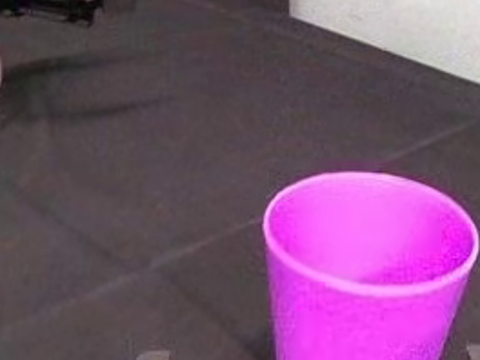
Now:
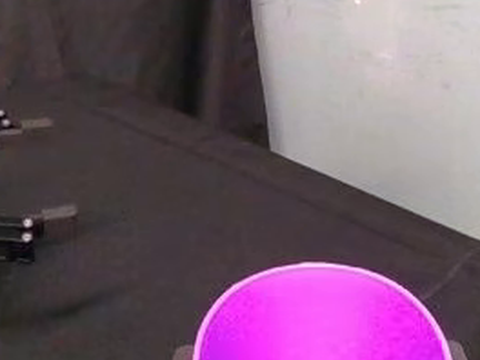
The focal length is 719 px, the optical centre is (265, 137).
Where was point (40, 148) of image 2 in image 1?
hidden
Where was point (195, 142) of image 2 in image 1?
[229, 10]
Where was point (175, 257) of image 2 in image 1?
[213, 84]
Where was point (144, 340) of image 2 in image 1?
[186, 136]
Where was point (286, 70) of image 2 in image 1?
out of view
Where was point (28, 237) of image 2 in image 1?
out of view
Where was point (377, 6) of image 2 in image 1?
out of view
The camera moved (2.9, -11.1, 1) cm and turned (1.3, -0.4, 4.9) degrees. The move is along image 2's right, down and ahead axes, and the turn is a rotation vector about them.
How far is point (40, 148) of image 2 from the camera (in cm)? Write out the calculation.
Match in image 1: hidden, so can't triangulate
Depth ≈ 70.7 cm
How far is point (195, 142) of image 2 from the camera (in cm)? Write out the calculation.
Match in image 1: (229, 10)
Lens distortion: small
Without the rotation = (229, 10) rotated by (-1.3, 0.4, -4.9) degrees = (224, 30)
Disparity in y = 30 - 142 = -112 px
Pixels from centre = 30 - 137 = -107 px
Depth = (focal length · move down - pixels from centre · move ahead) / disparity = (719 · (-11.1) - (-107) · 1) / (-112) = (-7980.9 - (-107)) / (-112) = -7873.9 / (-112) = 70.3 cm
